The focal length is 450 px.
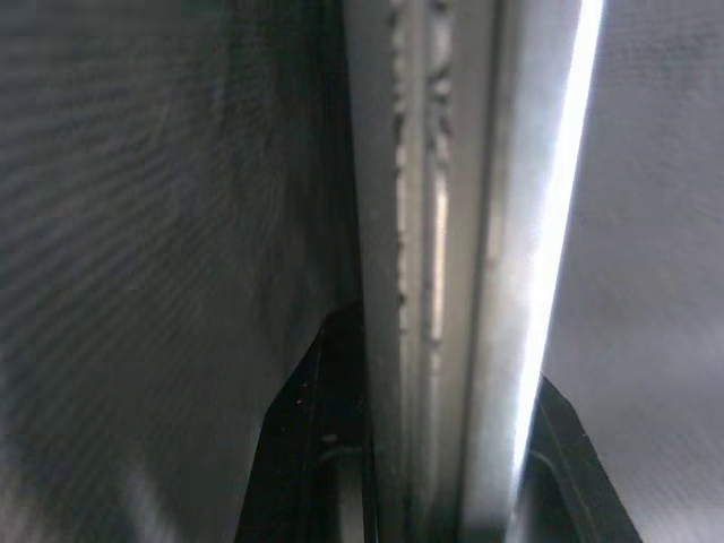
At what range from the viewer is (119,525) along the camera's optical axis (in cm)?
6.6

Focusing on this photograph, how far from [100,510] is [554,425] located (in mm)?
67

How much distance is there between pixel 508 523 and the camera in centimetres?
6.1

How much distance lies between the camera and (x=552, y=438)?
2.48 inches

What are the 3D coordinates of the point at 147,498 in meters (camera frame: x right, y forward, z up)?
(-0.034, 0.070, -0.036)

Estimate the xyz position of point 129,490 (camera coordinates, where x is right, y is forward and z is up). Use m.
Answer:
(-0.036, 0.068, -0.034)

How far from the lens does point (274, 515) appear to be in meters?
0.05

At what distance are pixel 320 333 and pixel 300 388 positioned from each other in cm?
1.0

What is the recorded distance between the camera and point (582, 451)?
0.198 ft

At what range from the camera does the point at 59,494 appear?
0.06m

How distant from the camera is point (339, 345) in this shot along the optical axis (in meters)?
0.07

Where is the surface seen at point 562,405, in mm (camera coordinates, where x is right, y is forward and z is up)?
(30, 67, -20)

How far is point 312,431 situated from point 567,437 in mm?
36

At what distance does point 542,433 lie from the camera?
6.4 centimetres

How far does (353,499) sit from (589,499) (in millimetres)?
31

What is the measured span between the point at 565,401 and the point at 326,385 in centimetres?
3.6

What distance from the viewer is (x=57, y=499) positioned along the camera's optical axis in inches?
2.38
